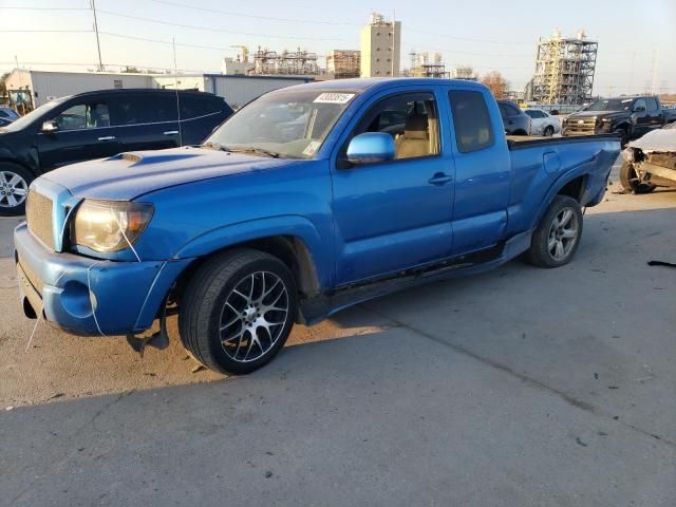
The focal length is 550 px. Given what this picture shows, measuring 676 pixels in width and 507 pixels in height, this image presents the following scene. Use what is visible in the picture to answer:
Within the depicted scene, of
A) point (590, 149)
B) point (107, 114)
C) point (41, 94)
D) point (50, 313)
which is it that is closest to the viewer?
point (50, 313)

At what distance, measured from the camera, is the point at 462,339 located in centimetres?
407

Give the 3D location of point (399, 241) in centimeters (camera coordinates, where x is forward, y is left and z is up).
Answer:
(409, -46, 9)

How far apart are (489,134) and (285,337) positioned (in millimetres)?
2529

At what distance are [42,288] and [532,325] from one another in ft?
11.3

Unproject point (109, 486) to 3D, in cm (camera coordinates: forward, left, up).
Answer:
(250, 104, -106)

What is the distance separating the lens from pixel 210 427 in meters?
2.97

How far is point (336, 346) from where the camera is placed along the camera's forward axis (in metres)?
3.95

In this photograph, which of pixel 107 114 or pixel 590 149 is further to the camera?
pixel 107 114

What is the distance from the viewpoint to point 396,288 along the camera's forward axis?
13.8ft

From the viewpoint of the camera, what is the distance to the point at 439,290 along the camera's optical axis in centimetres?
511

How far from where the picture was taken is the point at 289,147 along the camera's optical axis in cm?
386

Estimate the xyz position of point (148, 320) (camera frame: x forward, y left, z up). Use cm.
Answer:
(307, 106, -38)

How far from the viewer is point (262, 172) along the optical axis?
3369 mm

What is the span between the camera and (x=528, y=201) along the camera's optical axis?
17.1ft

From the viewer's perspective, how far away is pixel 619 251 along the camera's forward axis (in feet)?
21.3

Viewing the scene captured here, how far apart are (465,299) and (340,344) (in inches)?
58.0

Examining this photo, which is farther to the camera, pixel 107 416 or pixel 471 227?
pixel 471 227

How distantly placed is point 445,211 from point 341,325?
1.22 m

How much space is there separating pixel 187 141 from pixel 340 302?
6781mm

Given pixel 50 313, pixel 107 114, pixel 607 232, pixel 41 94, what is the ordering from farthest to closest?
pixel 41 94, pixel 107 114, pixel 607 232, pixel 50 313

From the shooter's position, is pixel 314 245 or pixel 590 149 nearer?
pixel 314 245

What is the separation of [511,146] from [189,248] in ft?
10.6
